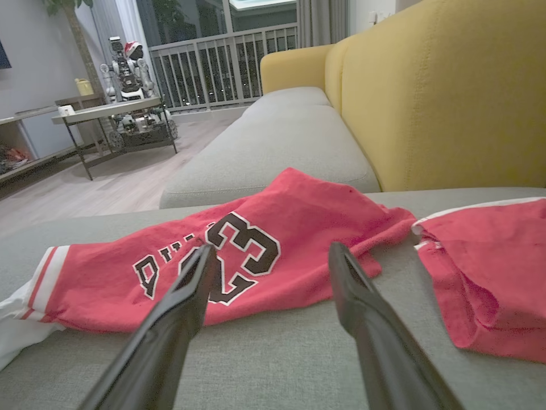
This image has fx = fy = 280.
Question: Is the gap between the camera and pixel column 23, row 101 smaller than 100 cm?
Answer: no

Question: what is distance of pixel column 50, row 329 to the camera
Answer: approx. 25 cm

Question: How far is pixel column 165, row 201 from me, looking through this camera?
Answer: approx. 68 cm

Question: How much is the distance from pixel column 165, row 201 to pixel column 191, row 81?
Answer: approx. 318 cm

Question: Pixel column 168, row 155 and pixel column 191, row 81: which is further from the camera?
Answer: pixel column 191, row 81

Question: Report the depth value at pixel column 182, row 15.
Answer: approx. 310 cm

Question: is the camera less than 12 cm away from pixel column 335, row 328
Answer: no

